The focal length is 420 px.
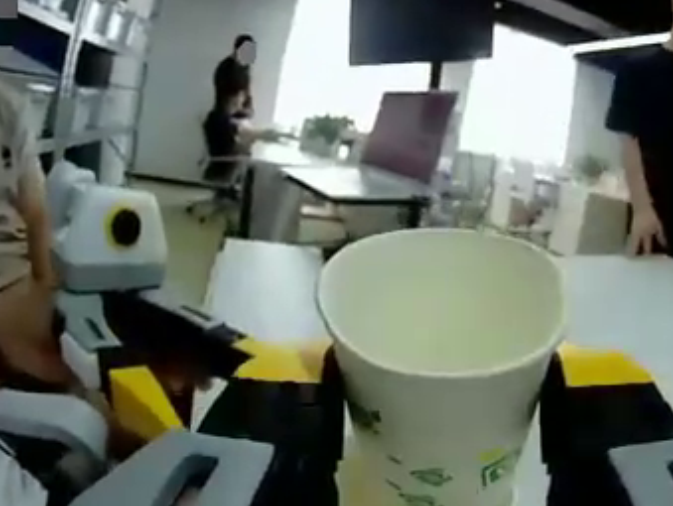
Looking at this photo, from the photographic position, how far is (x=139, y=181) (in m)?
4.571

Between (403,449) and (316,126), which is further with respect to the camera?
(316,126)

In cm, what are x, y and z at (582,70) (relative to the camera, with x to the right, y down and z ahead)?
(340.2, -248.3, 472.0)

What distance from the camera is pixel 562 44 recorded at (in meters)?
4.593

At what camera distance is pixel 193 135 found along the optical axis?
4.666m

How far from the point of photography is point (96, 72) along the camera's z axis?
2892 mm

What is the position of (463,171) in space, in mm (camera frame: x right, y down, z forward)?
(988, -628, 3123)

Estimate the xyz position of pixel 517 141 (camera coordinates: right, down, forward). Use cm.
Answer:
(237.5, -143.7, 503.7)

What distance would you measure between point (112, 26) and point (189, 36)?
245.7 cm

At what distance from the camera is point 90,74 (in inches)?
111.28

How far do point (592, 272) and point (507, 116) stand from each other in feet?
15.779

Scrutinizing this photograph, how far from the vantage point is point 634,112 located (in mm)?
1001

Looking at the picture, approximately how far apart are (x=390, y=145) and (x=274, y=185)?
64.79 inches

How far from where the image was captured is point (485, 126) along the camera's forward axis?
4.981 metres

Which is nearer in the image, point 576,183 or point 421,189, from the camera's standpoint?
point 421,189

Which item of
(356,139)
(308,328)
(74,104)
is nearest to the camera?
(308,328)

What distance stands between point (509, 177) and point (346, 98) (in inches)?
85.05

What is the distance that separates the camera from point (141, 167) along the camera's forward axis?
4570mm

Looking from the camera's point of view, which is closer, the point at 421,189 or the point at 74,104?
the point at 421,189

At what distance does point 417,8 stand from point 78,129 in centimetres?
217.2

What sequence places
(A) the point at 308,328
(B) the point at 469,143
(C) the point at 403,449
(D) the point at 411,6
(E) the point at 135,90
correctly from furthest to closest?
(B) the point at 469,143 → (E) the point at 135,90 → (D) the point at 411,6 → (A) the point at 308,328 → (C) the point at 403,449

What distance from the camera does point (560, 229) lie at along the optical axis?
387.2 cm

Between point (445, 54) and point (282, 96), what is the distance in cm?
438.9
